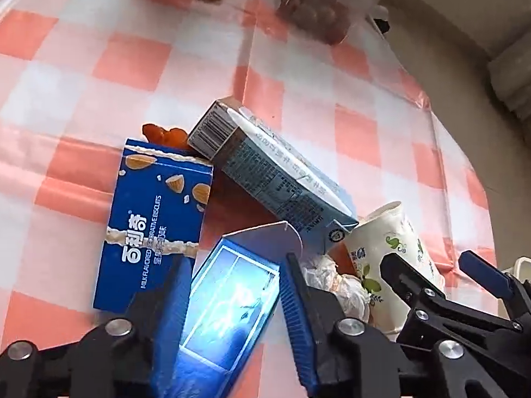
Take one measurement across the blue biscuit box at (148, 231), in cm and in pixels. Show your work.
True size ≈ 5.4 cm
Opposite edges: (108, 223), (198, 241)
Size in the image = √((198 - 108)² + (241 - 223)²) = 92 px
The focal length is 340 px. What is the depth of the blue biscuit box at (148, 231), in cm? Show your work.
Distance = focal length × true size / size in the image = 340 × 5.4 / 92 = 20.0 cm
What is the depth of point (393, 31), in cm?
101.0
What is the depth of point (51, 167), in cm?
20.5
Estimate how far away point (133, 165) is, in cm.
18.9
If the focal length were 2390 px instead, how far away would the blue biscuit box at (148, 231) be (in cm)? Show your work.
Distance = focal length × true size / size in the image = 2390 × 5.4 / 92 = 140.3 cm
